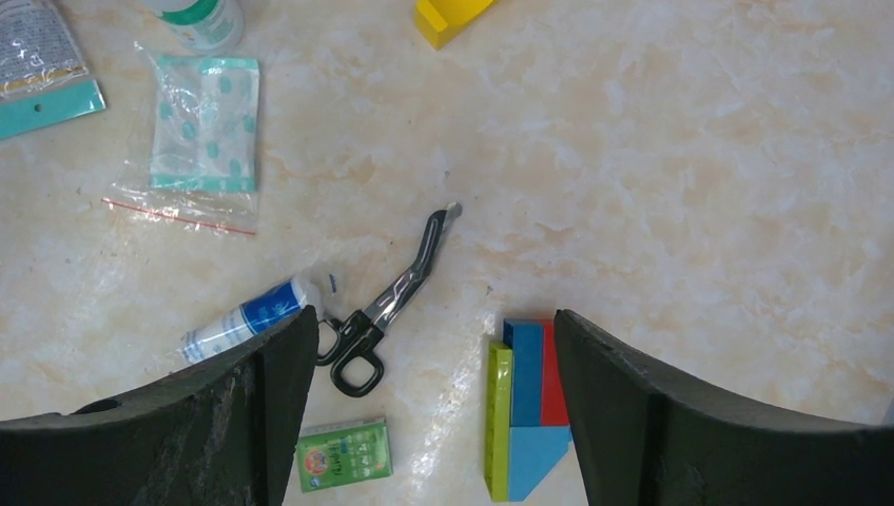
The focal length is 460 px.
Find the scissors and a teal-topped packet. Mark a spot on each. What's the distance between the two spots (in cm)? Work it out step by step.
Scissors: at (362, 329), depth ≈ 30.5 cm
Teal-topped packet: at (209, 86), depth ≈ 29.9 cm
Difference across the image ≈ 19.0 cm
Depth difference = 30.5 - 29.9 = 0.6 cm
Total distance = √(difference across the image² + depth difference²) = √(19.0² + 0.6²) = 19.0 cm
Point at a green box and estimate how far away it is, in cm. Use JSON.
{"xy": [343, 453], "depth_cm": 29.0}
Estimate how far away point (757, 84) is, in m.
0.337
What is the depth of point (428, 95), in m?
0.315
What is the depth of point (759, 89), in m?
0.337
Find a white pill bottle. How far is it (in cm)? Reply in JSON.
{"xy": [206, 21], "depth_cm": 26.8}
